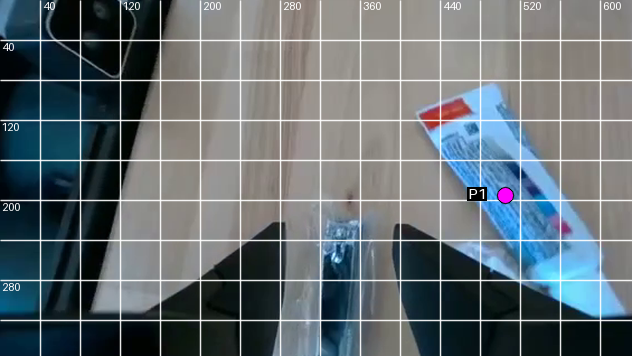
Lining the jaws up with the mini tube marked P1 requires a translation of 6 cm right and 0 cm up.
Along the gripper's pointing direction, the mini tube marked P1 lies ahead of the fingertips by 3 cm.
